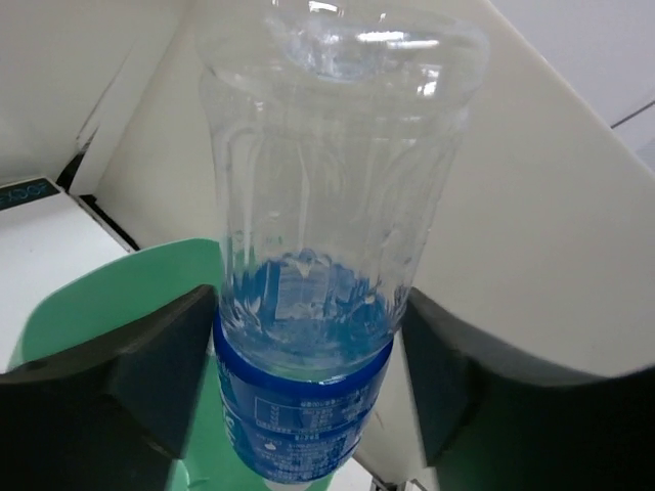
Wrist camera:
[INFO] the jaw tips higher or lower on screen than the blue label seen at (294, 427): Higher.
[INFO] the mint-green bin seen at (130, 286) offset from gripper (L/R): Left 14.2 centimeters.
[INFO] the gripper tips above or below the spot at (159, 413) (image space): Above.
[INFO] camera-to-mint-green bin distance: 30.9 centimeters.
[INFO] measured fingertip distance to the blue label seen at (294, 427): 4.9 centimeters.
